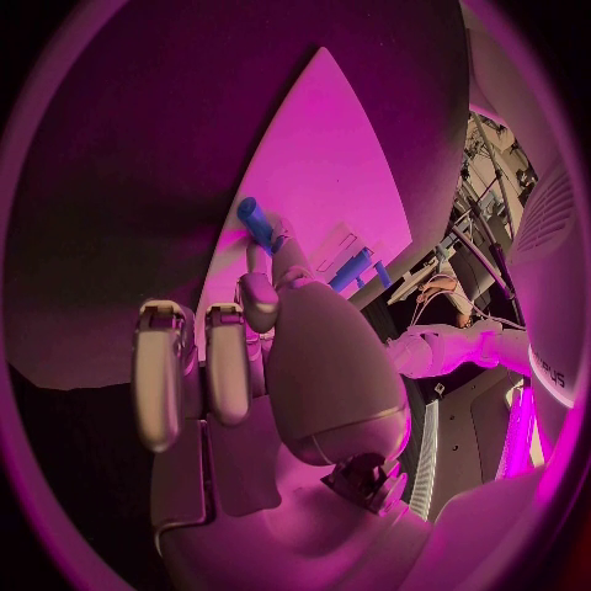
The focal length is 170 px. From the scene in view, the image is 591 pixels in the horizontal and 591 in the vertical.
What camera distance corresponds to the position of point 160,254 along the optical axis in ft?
0.34

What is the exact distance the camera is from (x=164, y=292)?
130 mm

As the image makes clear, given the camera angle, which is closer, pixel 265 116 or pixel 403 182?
pixel 265 116

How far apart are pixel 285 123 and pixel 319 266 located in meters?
0.13

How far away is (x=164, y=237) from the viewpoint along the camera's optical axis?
0.310 feet

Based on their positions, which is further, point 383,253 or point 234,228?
point 383,253

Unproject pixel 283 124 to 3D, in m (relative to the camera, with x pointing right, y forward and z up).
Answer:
(-0.004, 0.074, 0.076)

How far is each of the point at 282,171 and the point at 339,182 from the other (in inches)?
2.01

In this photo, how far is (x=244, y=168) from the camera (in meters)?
0.09

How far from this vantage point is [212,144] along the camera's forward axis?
6.9 centimetres

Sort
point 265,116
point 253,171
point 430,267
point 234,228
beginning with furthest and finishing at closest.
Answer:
point 430,267 → point 234,228 → point 253,171 → point 265,116

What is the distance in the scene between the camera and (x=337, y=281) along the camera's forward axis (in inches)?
8.42

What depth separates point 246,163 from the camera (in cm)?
8.6

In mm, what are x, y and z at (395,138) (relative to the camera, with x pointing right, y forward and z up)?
(90, 101, 108)

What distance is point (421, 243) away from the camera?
393 mm

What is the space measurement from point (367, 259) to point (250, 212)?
0.483ft

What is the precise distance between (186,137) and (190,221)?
1.85 inches
